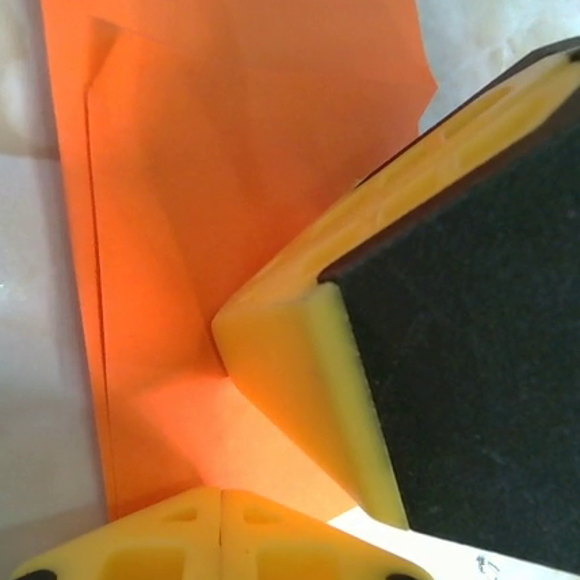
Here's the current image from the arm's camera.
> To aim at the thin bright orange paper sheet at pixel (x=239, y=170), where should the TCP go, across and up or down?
right by 3 mm, up by 54 mm
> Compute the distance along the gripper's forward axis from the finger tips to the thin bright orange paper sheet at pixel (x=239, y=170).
about 30 mm
